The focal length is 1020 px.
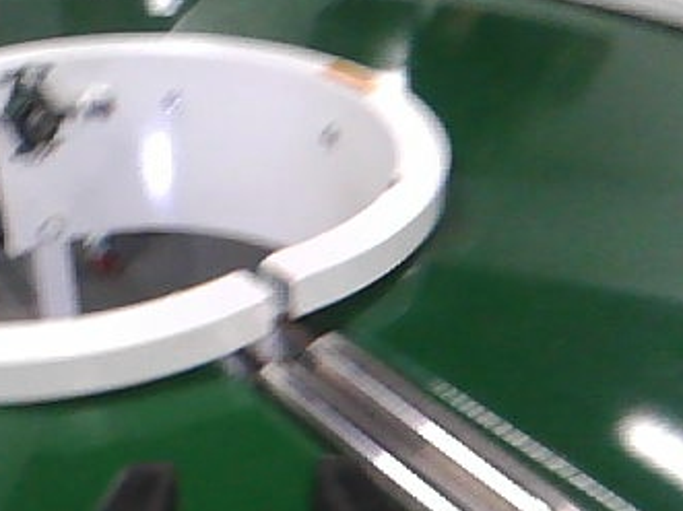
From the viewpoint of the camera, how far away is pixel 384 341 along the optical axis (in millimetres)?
710

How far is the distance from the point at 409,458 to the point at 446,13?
87.4 cm

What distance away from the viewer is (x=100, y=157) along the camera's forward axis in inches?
45.34

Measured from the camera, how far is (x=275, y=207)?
1133 millimetres

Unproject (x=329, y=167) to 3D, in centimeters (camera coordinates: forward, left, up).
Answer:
(104.3, 1.3, 8.9)

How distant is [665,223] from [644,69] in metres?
0.373

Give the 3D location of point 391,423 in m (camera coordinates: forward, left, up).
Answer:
(0.633, -0.030, -0.104)

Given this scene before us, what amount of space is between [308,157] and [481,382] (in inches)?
18.06

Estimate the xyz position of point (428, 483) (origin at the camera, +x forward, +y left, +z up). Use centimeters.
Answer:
(59.0, -4.9, -13.1)

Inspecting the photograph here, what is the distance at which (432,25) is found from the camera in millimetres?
1319

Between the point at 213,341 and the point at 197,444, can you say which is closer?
the point at 197,444

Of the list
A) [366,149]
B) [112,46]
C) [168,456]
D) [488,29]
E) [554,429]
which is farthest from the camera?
[488,29]

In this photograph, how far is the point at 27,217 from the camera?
1156 millimetres

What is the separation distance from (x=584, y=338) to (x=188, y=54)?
584 mm

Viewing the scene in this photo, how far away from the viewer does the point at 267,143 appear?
3.625ft

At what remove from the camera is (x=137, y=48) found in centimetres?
111.7

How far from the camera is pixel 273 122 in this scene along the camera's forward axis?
1.091 metres

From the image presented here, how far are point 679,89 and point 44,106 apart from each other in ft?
2.225

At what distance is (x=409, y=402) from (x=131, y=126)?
0.614 m

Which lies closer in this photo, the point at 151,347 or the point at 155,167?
the point at 151,347

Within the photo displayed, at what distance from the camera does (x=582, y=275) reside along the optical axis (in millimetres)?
792

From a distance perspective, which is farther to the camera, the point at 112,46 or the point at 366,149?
the point at 112,46

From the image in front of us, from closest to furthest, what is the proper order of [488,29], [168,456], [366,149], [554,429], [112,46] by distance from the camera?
[168,456]
[554,429]
[366,149]
[112,46]
[488,29]
